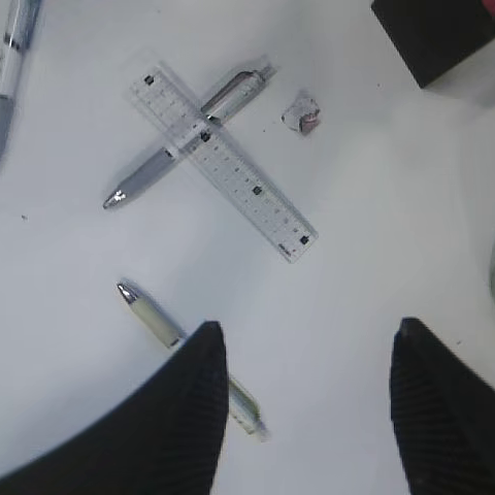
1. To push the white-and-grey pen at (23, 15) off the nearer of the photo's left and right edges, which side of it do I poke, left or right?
right
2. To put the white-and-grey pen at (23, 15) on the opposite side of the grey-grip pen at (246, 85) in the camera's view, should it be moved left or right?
right
